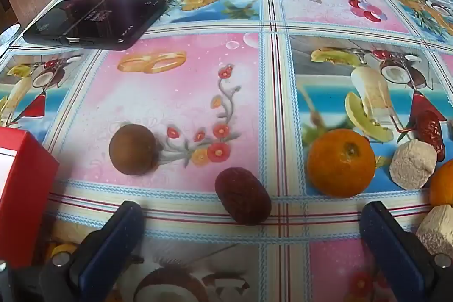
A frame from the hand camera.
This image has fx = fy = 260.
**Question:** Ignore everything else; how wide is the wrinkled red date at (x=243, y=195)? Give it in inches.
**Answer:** About 0.7 inches across.

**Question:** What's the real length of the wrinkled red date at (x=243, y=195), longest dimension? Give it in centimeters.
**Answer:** I'd say 2.7 centimeters.

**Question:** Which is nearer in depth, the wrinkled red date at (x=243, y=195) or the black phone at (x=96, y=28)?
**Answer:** The wrinkled red date, I think.

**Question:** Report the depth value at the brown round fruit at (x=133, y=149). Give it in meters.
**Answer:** Around 0.114 meters.

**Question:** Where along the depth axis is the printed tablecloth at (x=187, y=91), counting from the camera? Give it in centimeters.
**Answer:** 15.7 centimeters or so.

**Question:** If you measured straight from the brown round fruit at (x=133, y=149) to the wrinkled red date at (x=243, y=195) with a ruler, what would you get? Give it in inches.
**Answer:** The distance is about 2.2 inches.

